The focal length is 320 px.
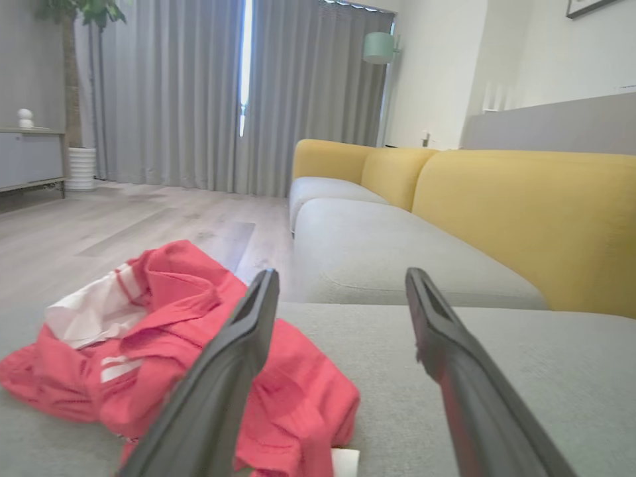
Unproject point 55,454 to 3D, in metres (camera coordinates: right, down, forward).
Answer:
(-0.172, 0.142, 0.207)

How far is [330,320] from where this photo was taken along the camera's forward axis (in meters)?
0.414

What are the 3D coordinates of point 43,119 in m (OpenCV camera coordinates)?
(-2.171, -0.942, 2.658)

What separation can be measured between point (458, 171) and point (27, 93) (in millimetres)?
3092

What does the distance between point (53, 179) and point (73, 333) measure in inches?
107.53

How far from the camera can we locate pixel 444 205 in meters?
1.366

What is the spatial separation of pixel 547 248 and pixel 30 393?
0.968 m

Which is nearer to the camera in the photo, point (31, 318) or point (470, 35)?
point (31, 318)

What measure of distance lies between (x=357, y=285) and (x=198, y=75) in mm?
3455

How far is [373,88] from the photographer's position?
3529mm

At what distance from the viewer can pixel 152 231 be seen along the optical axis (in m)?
1.969

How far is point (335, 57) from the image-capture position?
11.203ft

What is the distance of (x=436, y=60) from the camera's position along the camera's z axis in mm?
2286

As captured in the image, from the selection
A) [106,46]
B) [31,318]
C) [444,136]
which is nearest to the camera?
[31,318]

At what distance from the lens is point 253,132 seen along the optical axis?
353.9 centimetres

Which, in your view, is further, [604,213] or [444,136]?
[444,136]

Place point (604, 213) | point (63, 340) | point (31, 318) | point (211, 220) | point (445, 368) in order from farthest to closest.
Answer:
1. point (211, 220)
2. point (604, 213)
3. point (31, 318)
4. point (63, 340)
5. point (445, 368)

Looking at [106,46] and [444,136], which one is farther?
[106,46]

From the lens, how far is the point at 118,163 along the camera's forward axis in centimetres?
348.1

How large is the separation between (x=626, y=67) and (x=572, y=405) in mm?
1540

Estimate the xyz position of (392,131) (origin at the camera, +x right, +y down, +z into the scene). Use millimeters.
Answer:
(719, -1026, 3111)

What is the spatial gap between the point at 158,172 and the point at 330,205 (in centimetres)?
282.0

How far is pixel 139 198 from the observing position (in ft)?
9.223
